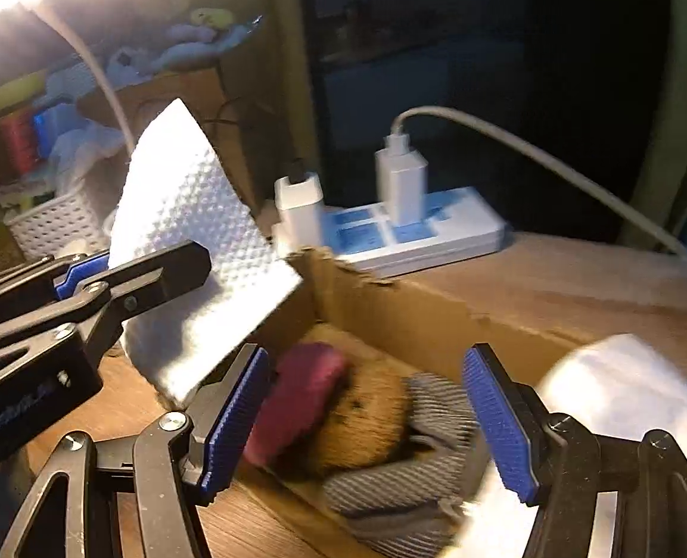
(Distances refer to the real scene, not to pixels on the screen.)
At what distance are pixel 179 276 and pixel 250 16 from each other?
327 mm

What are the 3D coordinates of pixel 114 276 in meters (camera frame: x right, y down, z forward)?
(-0.078, 0.000, 0.107)

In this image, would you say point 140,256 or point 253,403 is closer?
point 253,403

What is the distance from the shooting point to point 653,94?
454 mm

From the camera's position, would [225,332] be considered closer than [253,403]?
No

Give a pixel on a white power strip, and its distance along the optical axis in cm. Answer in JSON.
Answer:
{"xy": [419, 234], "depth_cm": 29.2}

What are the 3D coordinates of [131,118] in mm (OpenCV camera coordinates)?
(-179, -129, 248)

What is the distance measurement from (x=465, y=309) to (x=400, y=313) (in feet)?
0.14

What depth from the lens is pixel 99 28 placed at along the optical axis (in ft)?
0.89

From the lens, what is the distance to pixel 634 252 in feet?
0.90

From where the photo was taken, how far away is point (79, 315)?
0.09 meters

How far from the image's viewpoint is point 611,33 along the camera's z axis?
1.414ft

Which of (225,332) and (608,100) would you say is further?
(608,100)

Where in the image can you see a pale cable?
(551, 167)

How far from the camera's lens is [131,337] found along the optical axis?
0.12 m

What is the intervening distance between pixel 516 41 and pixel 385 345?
605 mm

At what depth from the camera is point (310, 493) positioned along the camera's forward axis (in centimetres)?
18.1

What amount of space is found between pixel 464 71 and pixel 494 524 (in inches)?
25.37

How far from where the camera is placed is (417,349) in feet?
0.71
